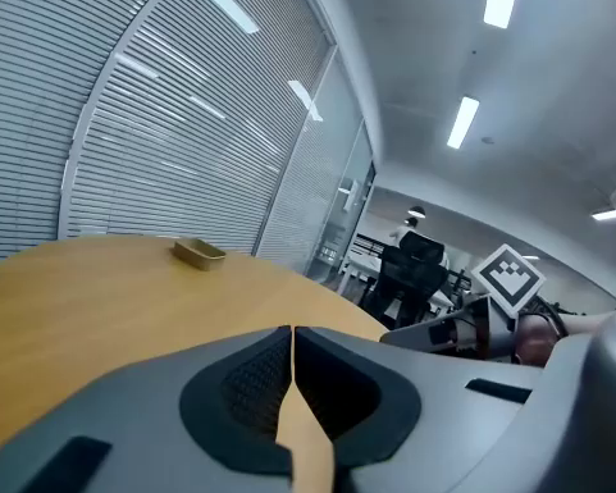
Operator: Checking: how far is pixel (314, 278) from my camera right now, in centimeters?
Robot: 317.4 centimeters
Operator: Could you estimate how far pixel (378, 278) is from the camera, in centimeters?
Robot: 175.5 centimeters
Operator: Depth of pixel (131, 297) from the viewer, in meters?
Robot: 0.300 meters
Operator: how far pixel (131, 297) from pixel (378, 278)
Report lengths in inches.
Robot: 70.2 inches
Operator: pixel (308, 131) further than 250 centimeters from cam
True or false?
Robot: false
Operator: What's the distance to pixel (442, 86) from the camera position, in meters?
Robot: 1.890 meters
